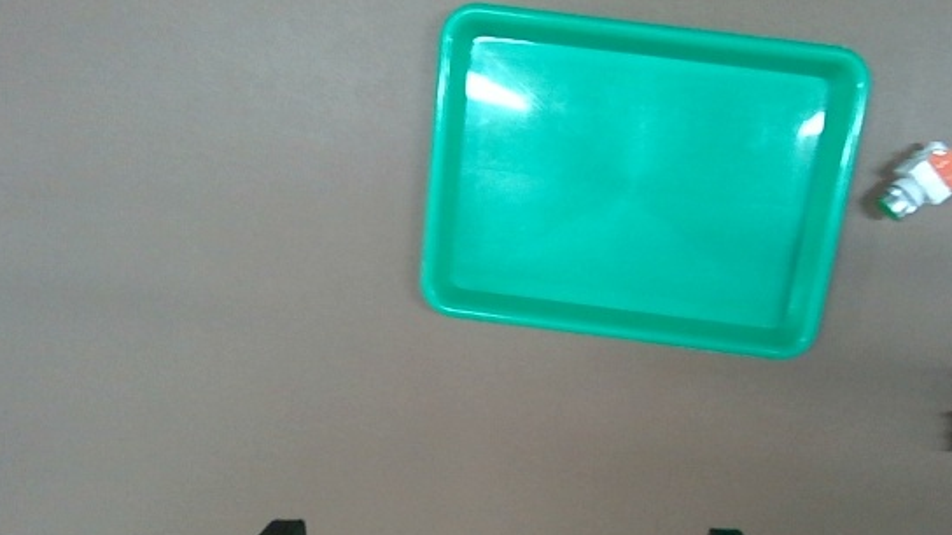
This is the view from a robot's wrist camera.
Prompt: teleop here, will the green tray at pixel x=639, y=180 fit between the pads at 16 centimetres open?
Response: no

